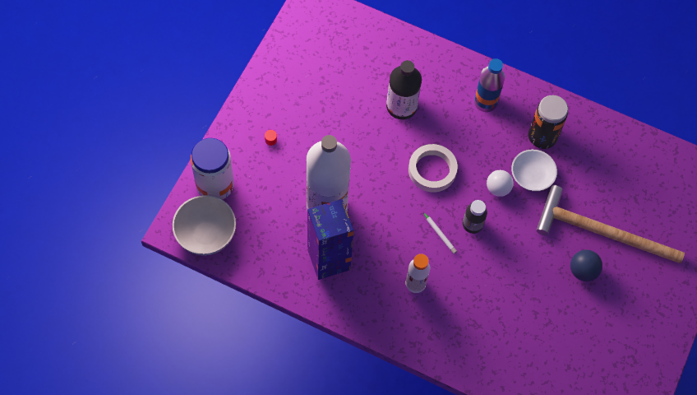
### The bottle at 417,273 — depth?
240 cm

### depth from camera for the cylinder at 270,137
260 cm

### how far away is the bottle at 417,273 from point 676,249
58 cm

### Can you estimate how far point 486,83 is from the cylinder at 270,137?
48 cm

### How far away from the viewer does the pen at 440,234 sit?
254 cm

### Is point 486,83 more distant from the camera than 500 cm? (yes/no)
no

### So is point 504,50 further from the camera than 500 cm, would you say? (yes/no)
no

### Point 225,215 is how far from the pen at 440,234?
46 cm

